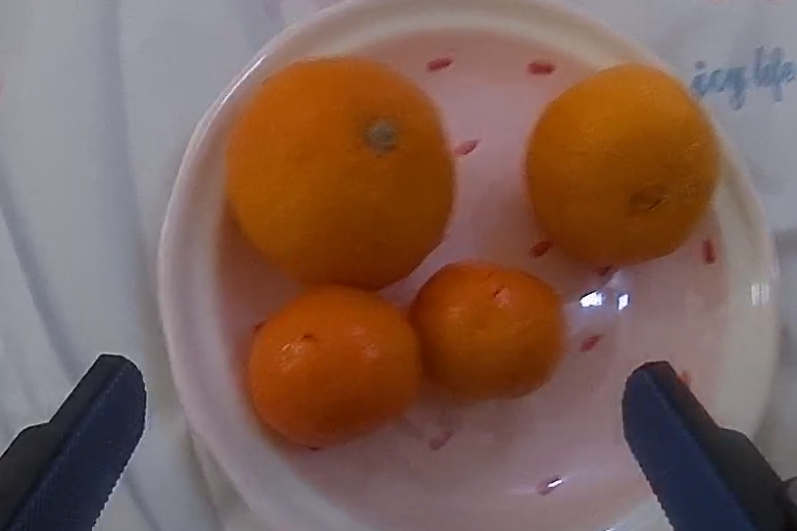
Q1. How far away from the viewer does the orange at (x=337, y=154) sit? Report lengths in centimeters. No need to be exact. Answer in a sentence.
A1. Along the camera's viewing axis, the orange at (x=337, y=154) is 14cm out.

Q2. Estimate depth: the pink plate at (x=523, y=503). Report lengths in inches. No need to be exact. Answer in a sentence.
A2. The pink plate at (x=523, y=503) has a depth from the camera of 6in.

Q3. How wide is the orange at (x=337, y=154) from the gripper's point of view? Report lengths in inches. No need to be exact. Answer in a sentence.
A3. The estimated width of the orange at (x=337, y=154) is 2in.

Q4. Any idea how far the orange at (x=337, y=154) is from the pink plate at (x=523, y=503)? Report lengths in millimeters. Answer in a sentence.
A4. Going straight from the orange at (x=337, y=154) to the pink plate at (x=523, y=503) covers 117mm.

